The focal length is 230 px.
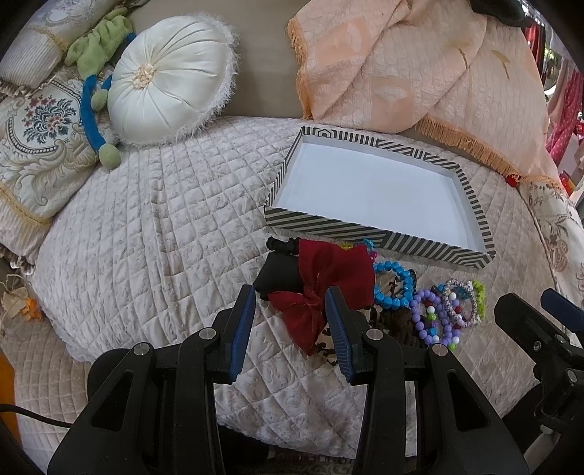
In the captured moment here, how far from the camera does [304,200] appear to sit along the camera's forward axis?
315 millimetres

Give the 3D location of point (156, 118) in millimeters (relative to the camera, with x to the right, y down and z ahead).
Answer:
(-295, -271, 385)

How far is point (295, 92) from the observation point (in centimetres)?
47.7

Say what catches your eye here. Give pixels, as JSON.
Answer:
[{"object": "red bow", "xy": [321, 289]}]

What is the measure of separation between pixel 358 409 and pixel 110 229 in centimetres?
42.8

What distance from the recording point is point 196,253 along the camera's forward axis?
0.862ft

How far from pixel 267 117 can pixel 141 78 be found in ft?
1.175

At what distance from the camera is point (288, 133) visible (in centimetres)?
44.3

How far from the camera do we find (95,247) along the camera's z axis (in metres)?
0.270

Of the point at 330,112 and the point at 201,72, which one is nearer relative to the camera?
the point at 201,72

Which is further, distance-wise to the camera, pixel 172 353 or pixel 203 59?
pixel 203 59

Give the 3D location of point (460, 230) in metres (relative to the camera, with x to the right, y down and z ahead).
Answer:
(0.273, -0.016, 0.283)

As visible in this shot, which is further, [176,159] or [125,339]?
[176,159]

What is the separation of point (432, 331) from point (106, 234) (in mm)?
479

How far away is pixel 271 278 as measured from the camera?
0.213 metres

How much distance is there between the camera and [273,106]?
1.709 ft

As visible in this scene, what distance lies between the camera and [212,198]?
0.329 metres

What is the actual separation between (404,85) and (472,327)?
0.477 m
